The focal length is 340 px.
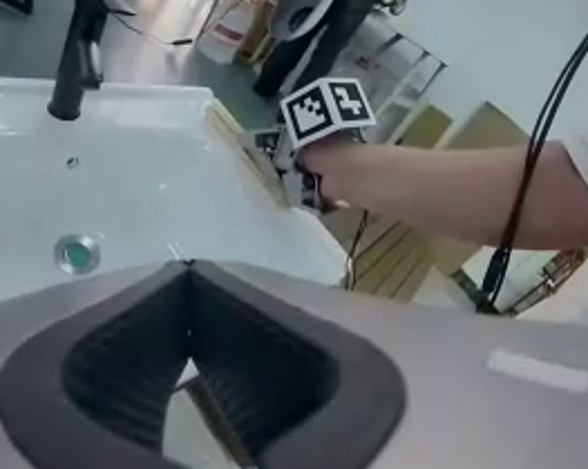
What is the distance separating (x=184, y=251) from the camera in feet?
1.230

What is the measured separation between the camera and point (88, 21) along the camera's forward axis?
256 millimetres

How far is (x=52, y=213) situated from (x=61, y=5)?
6.008 ft

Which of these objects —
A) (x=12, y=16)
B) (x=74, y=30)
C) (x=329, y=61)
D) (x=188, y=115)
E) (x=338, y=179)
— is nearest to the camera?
(x=74, y=30)

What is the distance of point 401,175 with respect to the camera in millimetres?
374

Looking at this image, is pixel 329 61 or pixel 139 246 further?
pixel 329 61

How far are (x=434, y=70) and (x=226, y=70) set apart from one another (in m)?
1.266

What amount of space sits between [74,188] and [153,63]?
4.968 feet

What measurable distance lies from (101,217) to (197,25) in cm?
243.8

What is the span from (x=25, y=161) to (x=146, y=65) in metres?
1.458

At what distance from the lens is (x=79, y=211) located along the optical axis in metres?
0.315

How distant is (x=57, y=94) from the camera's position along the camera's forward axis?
0.319 metres

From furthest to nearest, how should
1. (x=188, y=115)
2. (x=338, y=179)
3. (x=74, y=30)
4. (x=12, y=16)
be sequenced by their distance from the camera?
(x=12, y=16) → (x=188, y=115) → (x=338, y=179) → (x=74, y=30)

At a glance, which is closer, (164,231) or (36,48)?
(164,231)

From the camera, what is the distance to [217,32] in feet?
5.875

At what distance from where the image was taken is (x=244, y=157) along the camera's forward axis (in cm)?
52.7

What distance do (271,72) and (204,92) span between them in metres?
1.459

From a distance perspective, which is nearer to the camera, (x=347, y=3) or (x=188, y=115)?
(x=188, y=115)

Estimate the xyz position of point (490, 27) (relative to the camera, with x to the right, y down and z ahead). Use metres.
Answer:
(1.295, -1.121, 1.786)

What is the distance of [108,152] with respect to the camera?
371mm

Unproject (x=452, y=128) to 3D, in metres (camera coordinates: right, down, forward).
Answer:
(1.048, -0.610, 2.136)

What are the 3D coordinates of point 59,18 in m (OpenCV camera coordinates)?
(-1.174, -1.036, 1.178)

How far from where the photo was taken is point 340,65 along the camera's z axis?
1882mm
